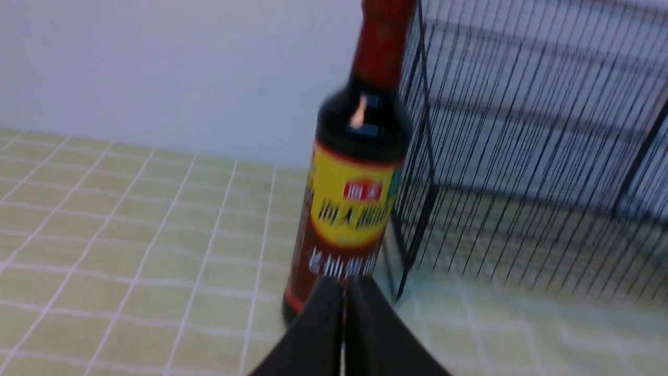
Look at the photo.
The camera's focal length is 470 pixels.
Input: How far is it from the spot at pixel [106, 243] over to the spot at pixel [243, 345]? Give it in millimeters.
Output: 160 mm
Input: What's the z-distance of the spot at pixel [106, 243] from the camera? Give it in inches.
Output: 16.0 in
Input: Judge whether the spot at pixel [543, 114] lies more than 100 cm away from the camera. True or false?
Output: false
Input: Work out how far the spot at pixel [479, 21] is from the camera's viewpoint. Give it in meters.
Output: 0.528 m
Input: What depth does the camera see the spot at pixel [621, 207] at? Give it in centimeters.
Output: 66.4 cm
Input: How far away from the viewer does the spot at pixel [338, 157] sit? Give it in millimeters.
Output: 288 mm
